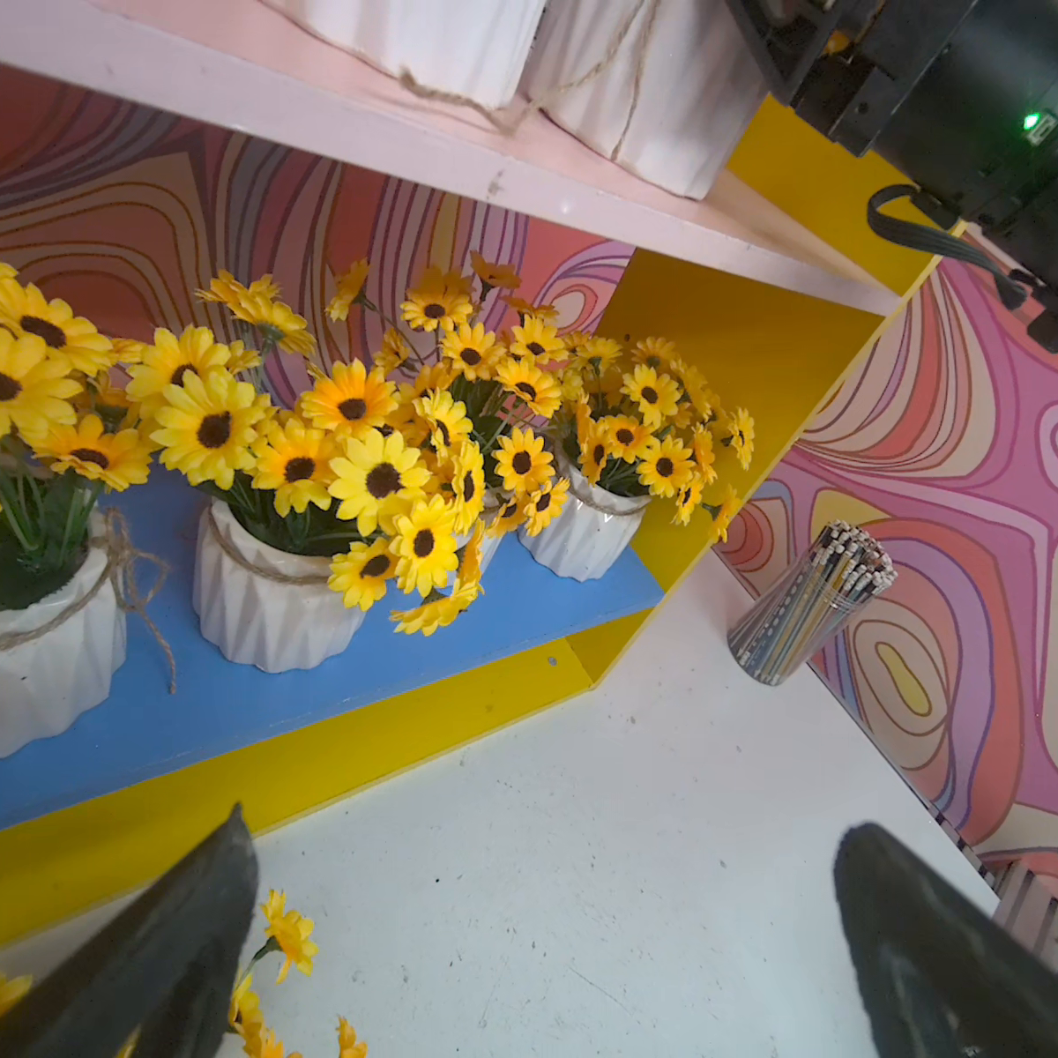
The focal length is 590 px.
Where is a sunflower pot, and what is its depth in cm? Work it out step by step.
Pixel: (277, 622)
Opposite edges: (196, 564), (347, 646)
Span in pixels = sqrt((347 - 196)**2 + (646 - 564)**2) = 172 px
Actual span ~ 8.3 cm
Depth = focal length * actual span / span in pixels = 590 * 8.3 / 172 = 28.5 cm
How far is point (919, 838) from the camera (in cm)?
63.4
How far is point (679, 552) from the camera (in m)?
0.485
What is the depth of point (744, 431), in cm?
40.0
